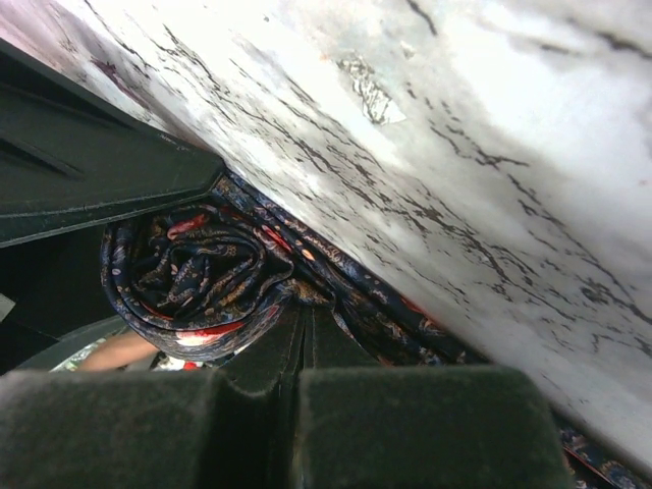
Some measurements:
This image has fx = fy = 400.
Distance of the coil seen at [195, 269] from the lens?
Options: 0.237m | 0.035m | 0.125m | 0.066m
0.125m
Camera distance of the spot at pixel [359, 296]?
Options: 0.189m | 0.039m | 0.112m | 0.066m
0.112m
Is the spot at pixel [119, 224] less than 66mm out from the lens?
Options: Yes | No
No
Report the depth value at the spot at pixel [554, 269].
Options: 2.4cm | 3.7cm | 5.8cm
5.8cm
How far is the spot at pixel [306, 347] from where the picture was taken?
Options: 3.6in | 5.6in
3.6in
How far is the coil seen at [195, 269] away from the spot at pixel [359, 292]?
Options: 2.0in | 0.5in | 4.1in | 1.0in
2.0in
